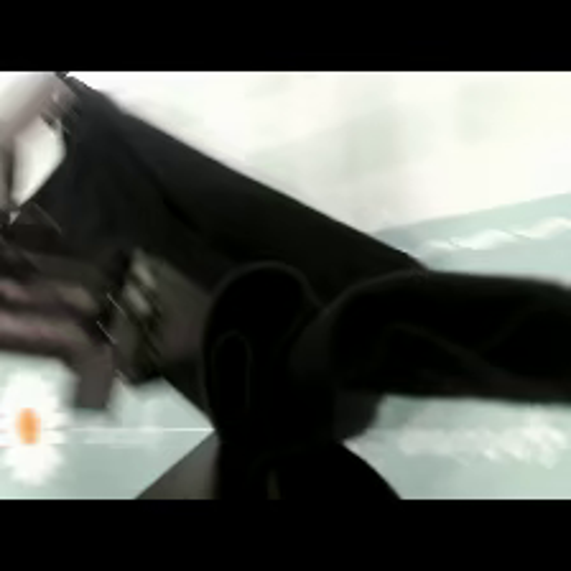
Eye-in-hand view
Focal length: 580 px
Query: Say the depth of the spot at [539, 184]. I need it in centimeters.
Result: The camera's distance to the spot at [539, 184] comes out to 34.4 centimeters.
Query: which one closer to camera, the spot at [108, 126] or the spot at [480, 442]?
Result: Looking at the spot at [108, 126] and the spot at [480, 442], what sits nearer the lens is the spot at [480, 442].
Query: Camera-to-spot at [268, 225] range, in centimeters?
Result: The spot at [268, 225] has a depth from the camera of 43.0 centimeters.
Query: The spot at [562, 195] is how far from the camera, in centimeters?
Result: The spot at [562, 195] appears at a camera distance of 33.7 centimeters.
Query: Which is the far one, the spot at [87, 154] or the spot at [500, 177]?
Result: Comparing how far the spot at [87, 154] and the spot at [500, 177] are from the camera, the farther is the spot at [87, 154].
Query: need distance the spot at [539, 184] to the spot at [108, 126]
I need it in centimeters.
Result: The Euclidean distance from the spot at [539, 184] to the spot at [108, 126] measures 37.2 centimeters.
